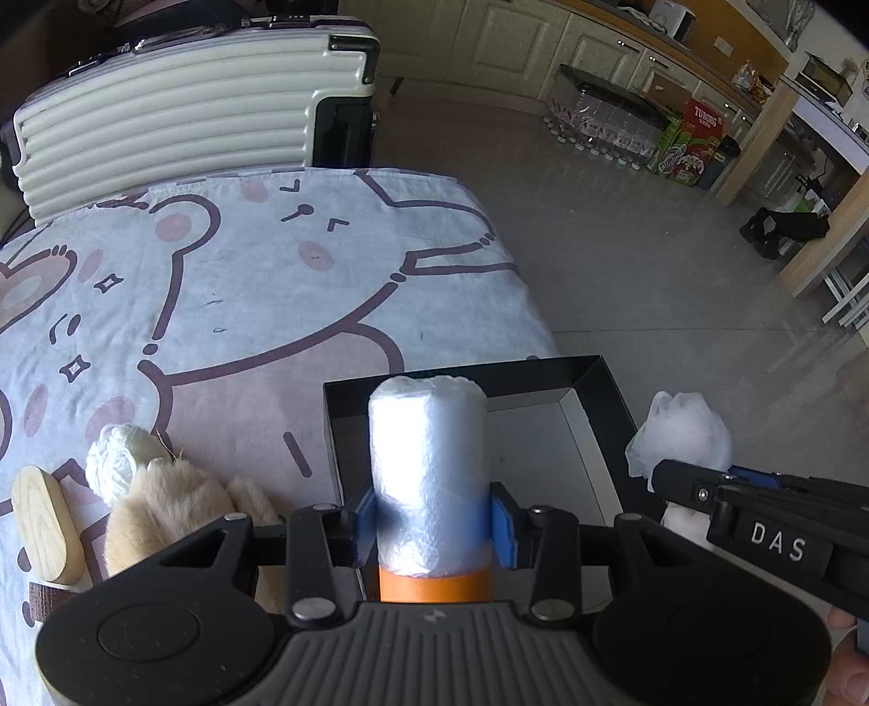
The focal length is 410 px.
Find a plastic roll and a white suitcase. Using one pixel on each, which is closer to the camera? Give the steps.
Plastic roll: pixel (429, 474), depth ≈ 12.6 cm
White suitcase: pixel (272, 92), depth ≈ 32.7 cm
Depths: 12.6 < 32.7
Answer: plastic roll
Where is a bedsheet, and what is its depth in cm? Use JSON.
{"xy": [197, 312], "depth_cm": 30.2}
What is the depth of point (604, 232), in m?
0.841
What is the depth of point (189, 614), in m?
0.052
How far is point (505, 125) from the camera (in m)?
1.062
